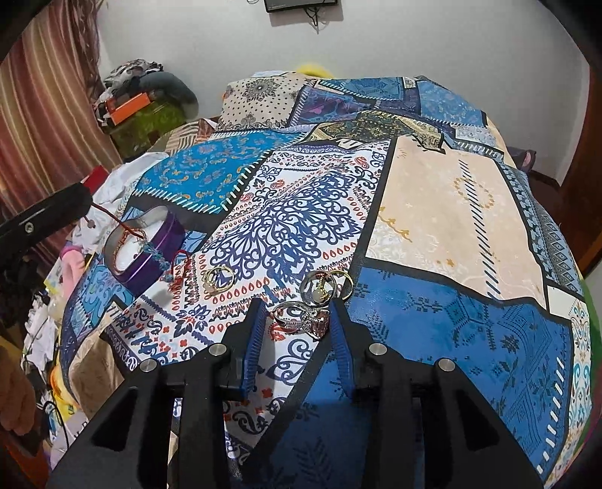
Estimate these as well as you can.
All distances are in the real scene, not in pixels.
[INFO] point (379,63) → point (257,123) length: 1035 mm
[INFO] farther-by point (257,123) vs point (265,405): 424 mm
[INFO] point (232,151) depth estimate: 350 mm
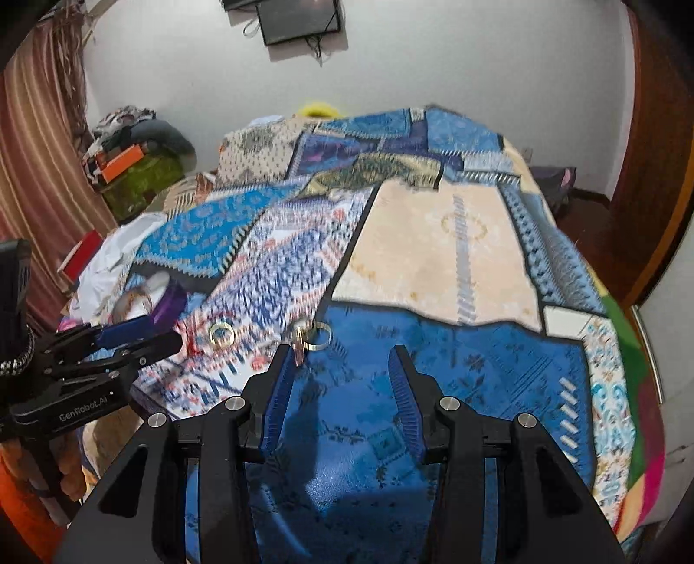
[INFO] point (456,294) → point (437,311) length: 28 mm
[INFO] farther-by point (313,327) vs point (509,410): 65 mm
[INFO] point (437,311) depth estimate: 178 mm
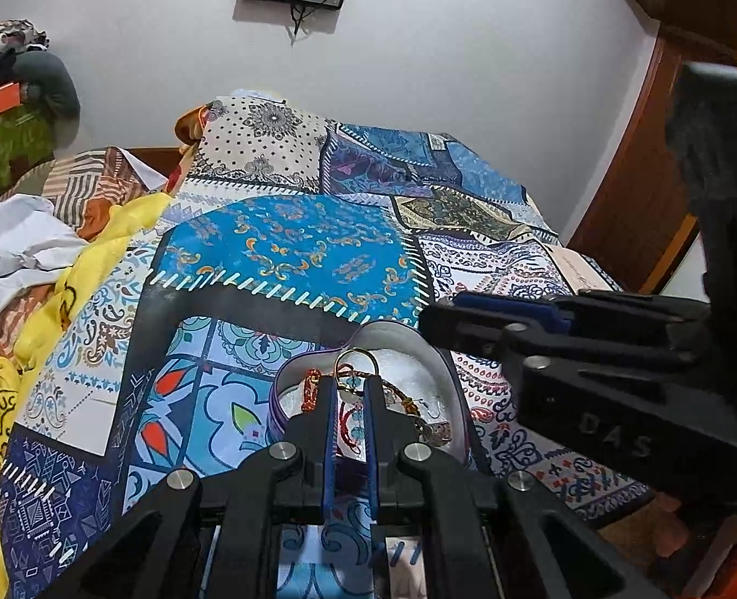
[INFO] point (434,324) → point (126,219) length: 438 mm
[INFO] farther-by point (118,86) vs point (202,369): 718 mm
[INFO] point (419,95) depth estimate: 1297 mm
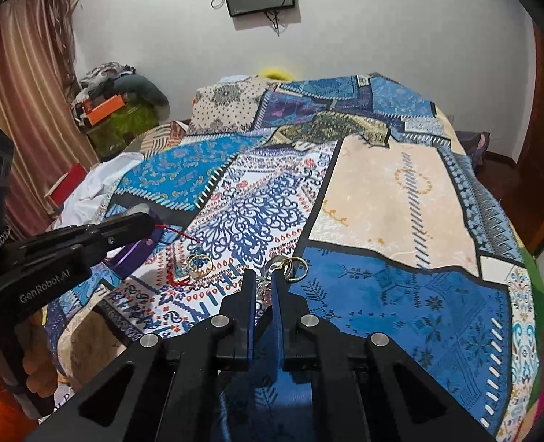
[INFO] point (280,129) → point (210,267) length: 369 mm
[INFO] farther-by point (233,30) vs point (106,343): 909 mm
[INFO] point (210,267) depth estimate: 175 mm
